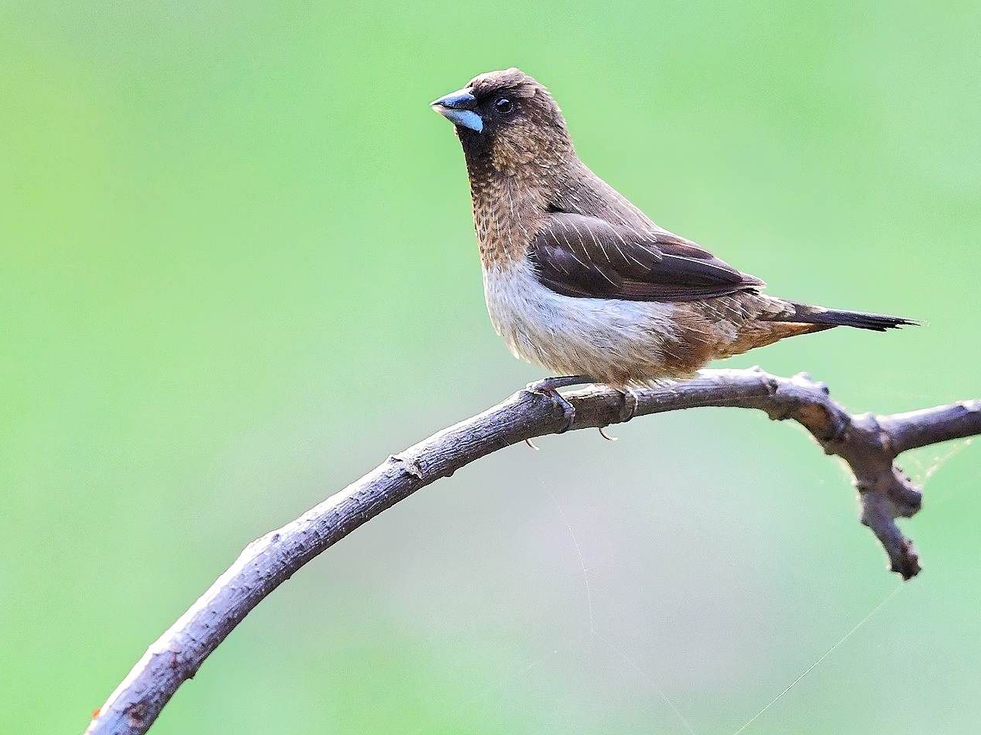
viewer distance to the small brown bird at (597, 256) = 431 mm.
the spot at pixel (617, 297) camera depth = 426 mm.
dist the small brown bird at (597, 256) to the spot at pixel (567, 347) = 21 mm.
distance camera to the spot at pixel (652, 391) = 432 mm.
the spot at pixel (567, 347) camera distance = 421 mm.
